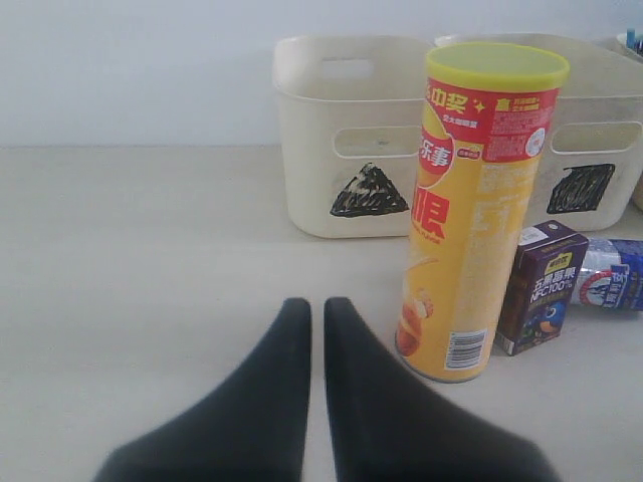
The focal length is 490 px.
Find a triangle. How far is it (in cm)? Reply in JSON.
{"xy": [369, 195], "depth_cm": 45.2}
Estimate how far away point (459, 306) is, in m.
0.30
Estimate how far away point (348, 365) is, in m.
0.08
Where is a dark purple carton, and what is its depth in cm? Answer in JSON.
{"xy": [548, 261], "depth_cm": 31.0}
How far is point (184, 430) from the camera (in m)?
0.06
